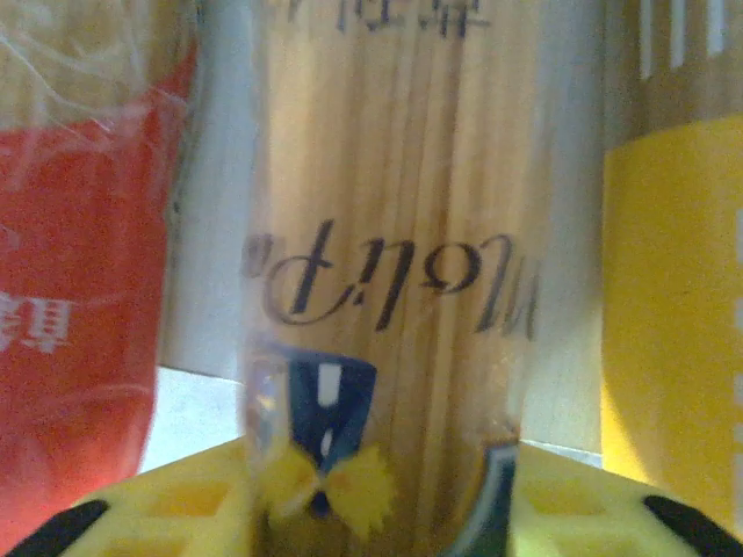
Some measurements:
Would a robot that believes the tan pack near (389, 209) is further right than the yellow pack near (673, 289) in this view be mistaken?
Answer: yes
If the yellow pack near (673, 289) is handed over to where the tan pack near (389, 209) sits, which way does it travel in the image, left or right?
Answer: left
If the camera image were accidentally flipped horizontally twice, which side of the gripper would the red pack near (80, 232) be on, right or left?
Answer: left
